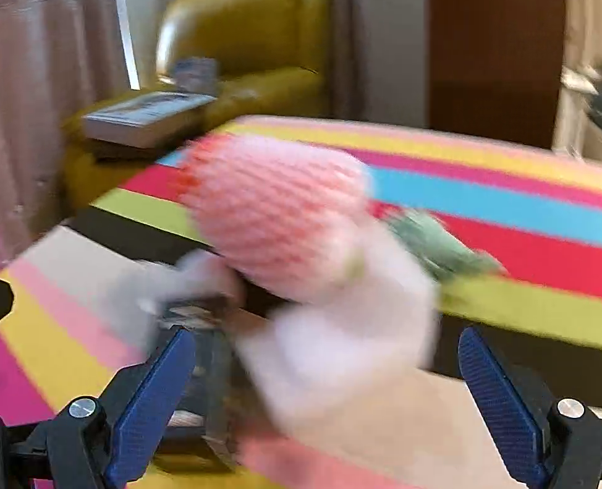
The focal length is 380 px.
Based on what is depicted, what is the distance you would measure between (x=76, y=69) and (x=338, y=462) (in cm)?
171.9

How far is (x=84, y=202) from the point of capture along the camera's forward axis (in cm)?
116.1

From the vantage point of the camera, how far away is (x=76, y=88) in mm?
1332

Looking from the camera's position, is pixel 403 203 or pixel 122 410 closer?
pixel 122 410

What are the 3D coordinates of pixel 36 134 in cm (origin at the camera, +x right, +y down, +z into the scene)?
(-104.6, -41.4, 118.7)

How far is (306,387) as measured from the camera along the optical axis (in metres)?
0.162

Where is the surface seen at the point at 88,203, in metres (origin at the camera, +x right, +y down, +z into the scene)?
(-0.728, -0.132, 1.155)

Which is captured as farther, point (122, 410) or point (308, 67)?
point (308, 67)

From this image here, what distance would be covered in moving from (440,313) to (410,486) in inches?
4.26

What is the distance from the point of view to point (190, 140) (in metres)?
1.194

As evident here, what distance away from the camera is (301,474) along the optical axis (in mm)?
148

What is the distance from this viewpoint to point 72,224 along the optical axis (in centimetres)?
37.3

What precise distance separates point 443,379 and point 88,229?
0.358 meters

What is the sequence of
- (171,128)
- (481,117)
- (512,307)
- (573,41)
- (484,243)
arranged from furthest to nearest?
(573,41) → (171,128) → (481,117) → (484,243) → (512,307)

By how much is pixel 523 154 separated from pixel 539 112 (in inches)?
12.88

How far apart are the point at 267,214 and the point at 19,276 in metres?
0.307

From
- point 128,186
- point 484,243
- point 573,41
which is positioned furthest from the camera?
point 573,41

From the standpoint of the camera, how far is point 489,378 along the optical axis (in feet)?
0.284

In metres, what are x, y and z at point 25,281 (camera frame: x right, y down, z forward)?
(-0.263, 0.038, 0.293)

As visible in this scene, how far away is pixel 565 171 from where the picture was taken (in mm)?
336

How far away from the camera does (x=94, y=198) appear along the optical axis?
3.717ft

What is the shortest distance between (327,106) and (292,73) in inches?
16.02

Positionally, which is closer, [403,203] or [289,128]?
[403,203]
